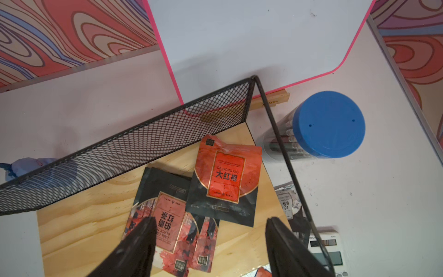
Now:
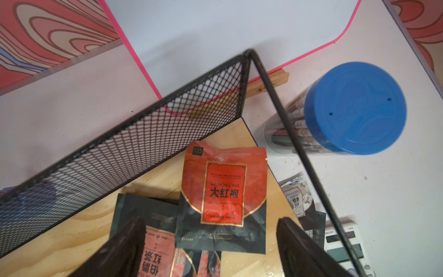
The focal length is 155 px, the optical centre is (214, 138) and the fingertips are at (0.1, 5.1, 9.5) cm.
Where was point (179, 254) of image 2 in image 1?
[188, 217]
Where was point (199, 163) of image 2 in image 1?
[210, 151]
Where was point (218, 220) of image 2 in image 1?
[219, 196]
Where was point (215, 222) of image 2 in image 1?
[217, 197]
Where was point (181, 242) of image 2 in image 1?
[190, 208]
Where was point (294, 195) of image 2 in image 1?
[285, 199]
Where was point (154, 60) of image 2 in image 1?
[181, 70]
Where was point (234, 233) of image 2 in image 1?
[231, 207]
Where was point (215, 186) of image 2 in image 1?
[220, 169]
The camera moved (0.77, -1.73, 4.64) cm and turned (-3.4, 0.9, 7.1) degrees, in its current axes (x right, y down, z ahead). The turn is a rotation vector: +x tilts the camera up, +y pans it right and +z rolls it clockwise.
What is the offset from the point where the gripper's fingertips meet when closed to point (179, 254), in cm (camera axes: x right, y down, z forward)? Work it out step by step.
Same point in image 1: (188, 217)
Lens distortion: small
With the camera's turn undone = (188, 217) rotated by (3.4, -0.9, -7.1) degrees = (195, 209)
Disparity in y = 209 − 254 = -45 px
Pixels from centre = 209 − 138 = 71 px
Depth = (focal length × move down − pixels from centre × move ahead) / disparity = (155 × (-1.73) − 71 × 4.64) / (-45) = (-268.15 − 329.44) / (-45) = -597.59 / (-45) = 13.3 cm
Right of the camera ≈ -3.0 cm
Down from the camera ≈ 9.3 cm
Offset = (right, down, depth) − fingertips = (-3.0, 9.3, 13.3) − (0.1, 5.1, 9.5) = (-3.1, 4.2, 3.8) cm
Would closing now pinch that exact spot? no
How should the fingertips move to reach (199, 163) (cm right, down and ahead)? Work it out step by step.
Same point in image 1: (210, 151)
Lens distortion: small
With the camera's turn undone = (210, 151) rotated by (3.4, -0.9, -7.1) degrees = (209, 142)
Disparity in y = 142 − 163 = -21 px
Pixels from centre = 142 − 138 = 4 px
Depth = (focal length × move down − pixels from centre × move ahead) / disparity = (155 × (-1.73) − 4 × 4.64) / (-21) = (-268.15 − 18.56) / (-21) = -286.71 / (-21) = 13.7 cm
Right of the camera = (x − centre x) × depth / focal length = (199 − 214) × 13.7 / 155 = -1.3 cm
Down from the camera = (y − centre y) × depth / focal length = (163 − 138) × 13.7 / 155 = 2.2 cm
Offset = (right, down, depth) − fingertips = (-1.3, 2.2, 13.7) − (0.1, 5.1, 9.5) = (-1.4, -2.9, 4.2) cm
Would closing now pinch that exact spot? no
